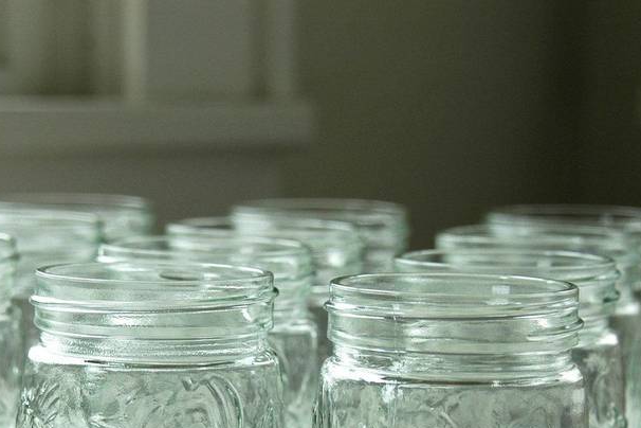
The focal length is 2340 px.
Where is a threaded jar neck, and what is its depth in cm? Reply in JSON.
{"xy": [453, 324], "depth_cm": 63.4}
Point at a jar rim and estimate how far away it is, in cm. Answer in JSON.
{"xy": [447, 299], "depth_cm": 63.7}
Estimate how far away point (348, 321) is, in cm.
65.1
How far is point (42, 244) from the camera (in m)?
0.84
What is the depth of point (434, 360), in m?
0.64
